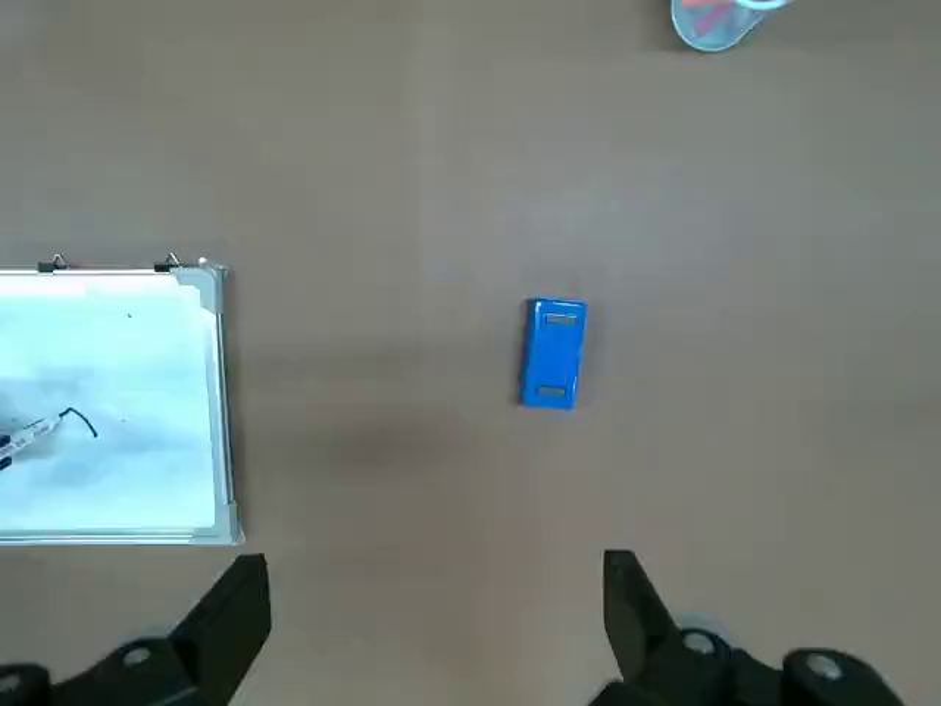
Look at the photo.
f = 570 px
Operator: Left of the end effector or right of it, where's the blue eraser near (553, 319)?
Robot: Right.
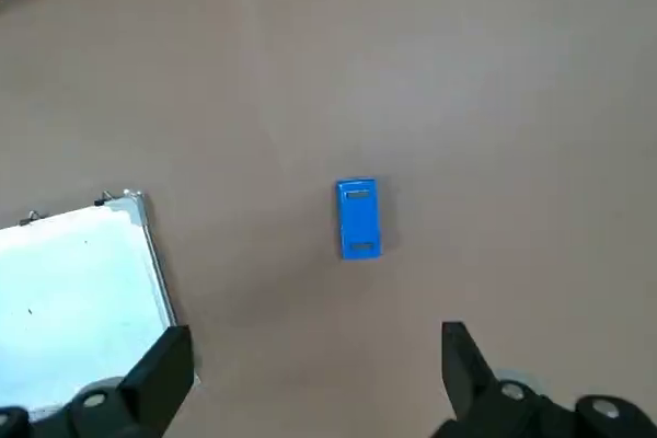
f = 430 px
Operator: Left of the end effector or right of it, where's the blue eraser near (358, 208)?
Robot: Right.
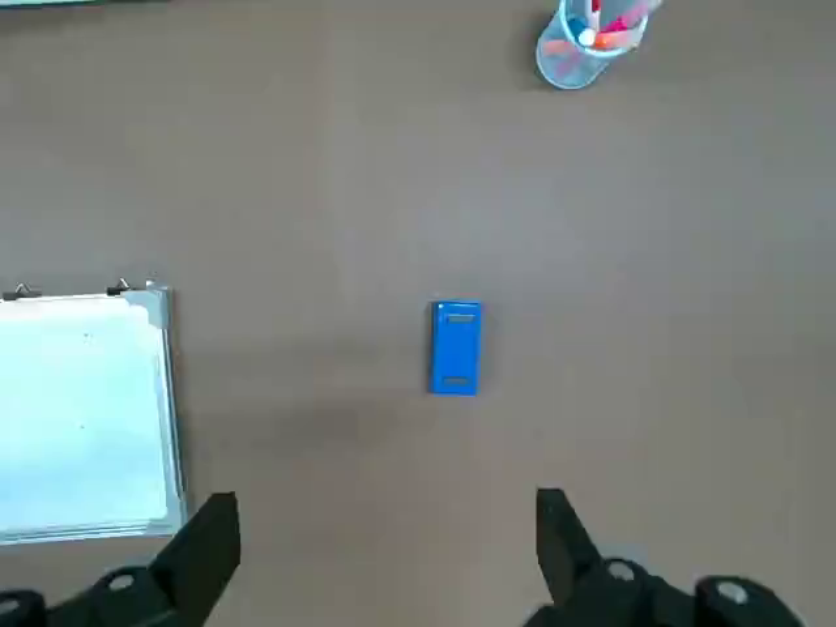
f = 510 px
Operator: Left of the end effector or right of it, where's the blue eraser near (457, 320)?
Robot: Right.
